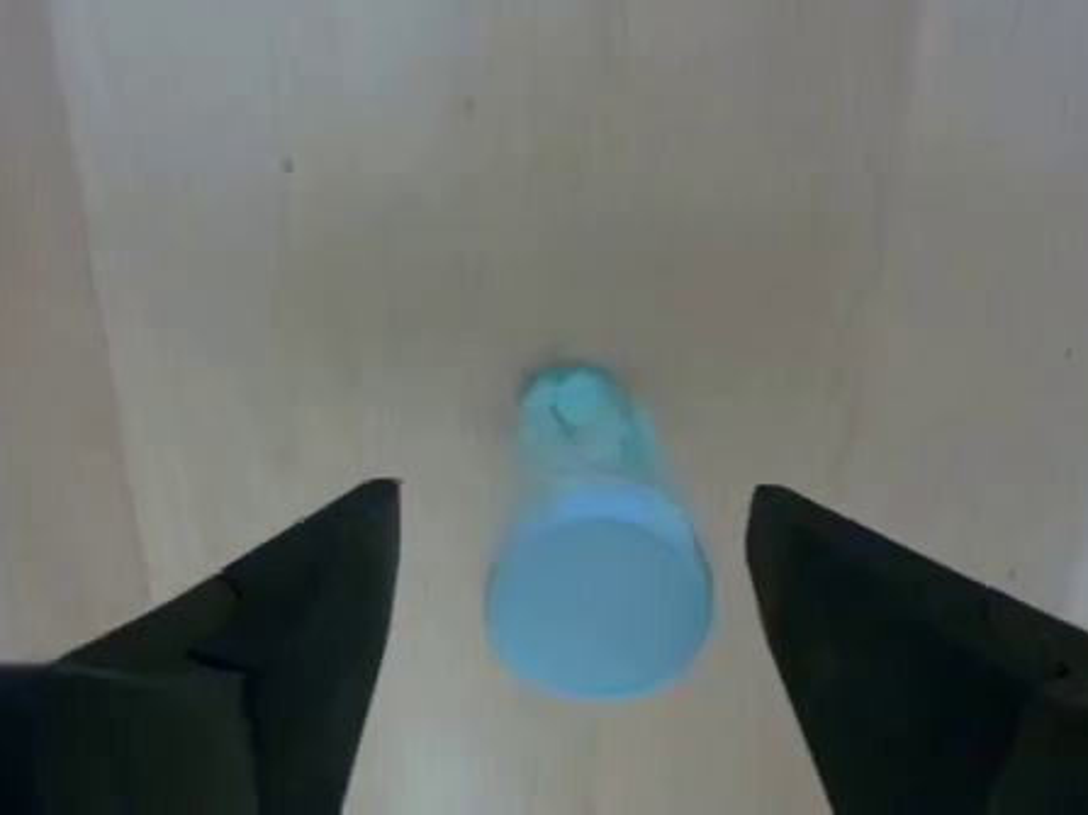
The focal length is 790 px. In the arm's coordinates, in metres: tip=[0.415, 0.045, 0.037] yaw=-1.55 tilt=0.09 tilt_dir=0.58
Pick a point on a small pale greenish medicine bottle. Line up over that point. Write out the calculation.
Small pale greenish medicine bottle: at (597, 577)
Going straight down, the gripper lands at: (579, 522)
Error right in the image: about 0.001 m
Error up in the image: about 0.004 m
Image right, in the arm's axes = (cos(yaw), sin(yaw)) = (cos(-1.55), sin(-1.55)) = (0.021, -1.000)
Image up, in the arm's axes = (-sin(yaw), cos(yaw)) = (1.000, 0.021)
Move = error right * image right + error up * image up = 0.001 * (0.021, -1.000) + 0.004 * (1.000, 0.021) = (0.004, -0.001) m
Target = tip + move = (0.415, 0.045) + (0.004, -0.001) = (0.419, 0.044) m
Length of the move = sqrt(0.004^2 + (-0.001)^2) = 0.004 m
Already lined up (within 0.02 m)? 0.004 < 0.02, so yes
